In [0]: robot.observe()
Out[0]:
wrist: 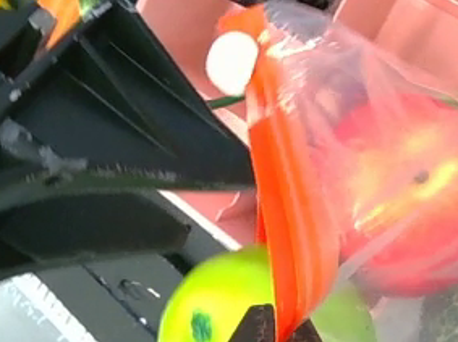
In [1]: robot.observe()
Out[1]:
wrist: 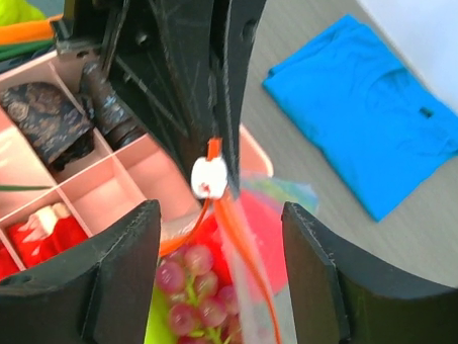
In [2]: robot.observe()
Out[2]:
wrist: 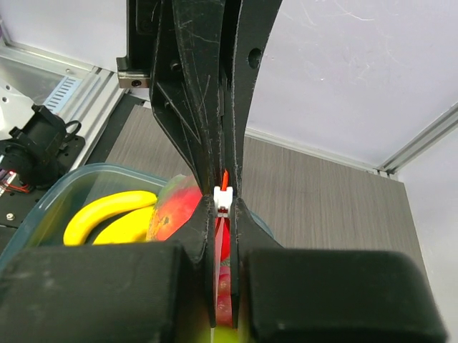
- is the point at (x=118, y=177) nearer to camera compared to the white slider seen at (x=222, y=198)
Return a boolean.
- False
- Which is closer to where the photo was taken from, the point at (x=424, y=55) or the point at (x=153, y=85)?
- The point at (x=153, y=85).
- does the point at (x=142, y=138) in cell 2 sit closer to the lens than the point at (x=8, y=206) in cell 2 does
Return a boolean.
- False
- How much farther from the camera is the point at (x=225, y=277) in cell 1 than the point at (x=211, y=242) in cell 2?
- 15.6 centimetres.
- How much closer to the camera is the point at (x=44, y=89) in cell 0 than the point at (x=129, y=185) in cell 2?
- 27.9 centimetres.
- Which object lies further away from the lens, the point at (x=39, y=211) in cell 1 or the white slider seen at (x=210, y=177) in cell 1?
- The point at (x=39, y=211) in cell 1.
